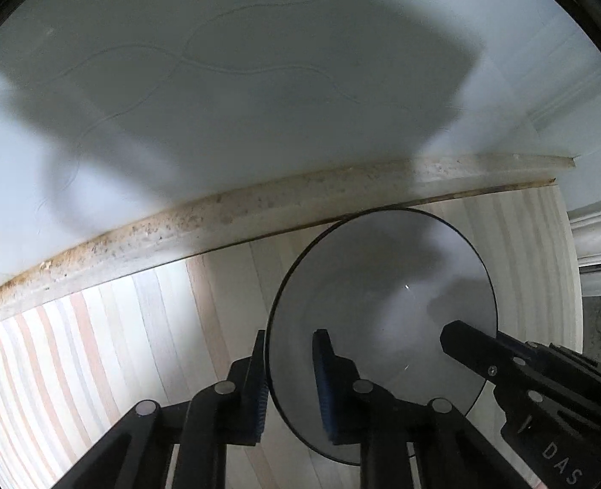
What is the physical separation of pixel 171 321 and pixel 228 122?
0.374 feet

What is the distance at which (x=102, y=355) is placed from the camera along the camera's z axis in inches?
4.89

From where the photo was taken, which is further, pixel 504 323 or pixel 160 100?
pixel 504 323

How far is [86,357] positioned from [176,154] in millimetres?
150

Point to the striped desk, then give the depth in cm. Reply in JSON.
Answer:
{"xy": [118, 354], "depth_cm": 12.6}

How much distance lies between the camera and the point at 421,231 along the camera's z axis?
12.7 cm

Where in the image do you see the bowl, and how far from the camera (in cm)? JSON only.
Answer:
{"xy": [382, 303], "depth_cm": 13.8}

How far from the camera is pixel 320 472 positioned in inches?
5.05

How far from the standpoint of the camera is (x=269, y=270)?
0.493 ft

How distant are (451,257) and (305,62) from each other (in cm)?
11.6

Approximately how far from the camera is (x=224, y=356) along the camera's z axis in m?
0.137

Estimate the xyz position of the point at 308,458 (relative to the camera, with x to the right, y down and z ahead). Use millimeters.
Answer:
(7, 140, 130)

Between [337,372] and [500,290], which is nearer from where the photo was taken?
[337,372]

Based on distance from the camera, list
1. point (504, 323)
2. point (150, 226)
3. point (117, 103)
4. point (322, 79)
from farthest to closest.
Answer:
point (504, 323) → point (150, 226) → point (322, 79) → point (117, 103)

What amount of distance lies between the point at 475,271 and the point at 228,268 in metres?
0.139

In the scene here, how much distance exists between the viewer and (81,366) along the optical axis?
11.9 cm

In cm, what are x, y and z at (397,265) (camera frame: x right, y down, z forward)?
(5.3, 1.1, 13.6)

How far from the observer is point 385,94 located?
0.308 ft

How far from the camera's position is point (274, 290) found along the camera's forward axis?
0.149m
